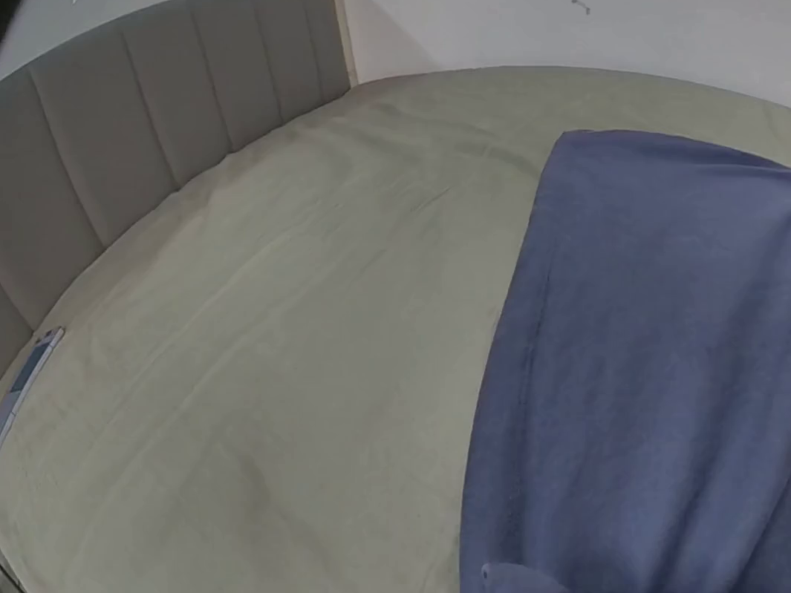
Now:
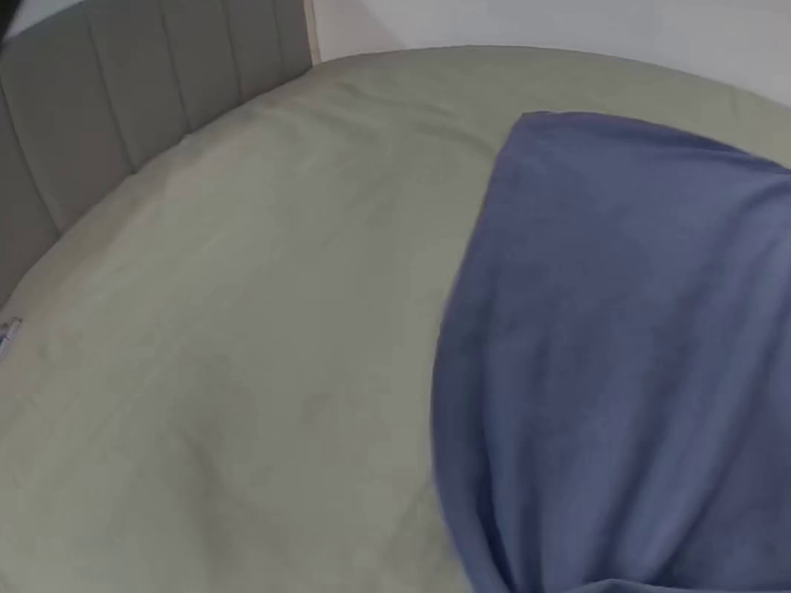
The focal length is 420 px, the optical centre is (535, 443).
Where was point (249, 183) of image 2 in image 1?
[294, 201]
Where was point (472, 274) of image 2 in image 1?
[522, 291]
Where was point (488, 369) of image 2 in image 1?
[540, 386]
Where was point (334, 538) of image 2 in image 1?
[385, 552]
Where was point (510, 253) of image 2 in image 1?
[558, 271]
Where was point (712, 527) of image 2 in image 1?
[764, 545]
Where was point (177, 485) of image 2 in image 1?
[224, 495]
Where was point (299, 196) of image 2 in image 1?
[345, 214]
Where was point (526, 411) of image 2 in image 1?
[579, 428]
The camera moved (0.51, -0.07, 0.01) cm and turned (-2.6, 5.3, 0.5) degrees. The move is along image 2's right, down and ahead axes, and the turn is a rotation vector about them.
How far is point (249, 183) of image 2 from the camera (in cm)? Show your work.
Same point in image 1: (294, 201)
Lens distortion: too large to triangulate
Depth ≈ 25.9 cm
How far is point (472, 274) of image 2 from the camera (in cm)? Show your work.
Same point in image 1: (522, 291)
Lens distortion: too large to triangulate
Depth ≈ 19.6 cm
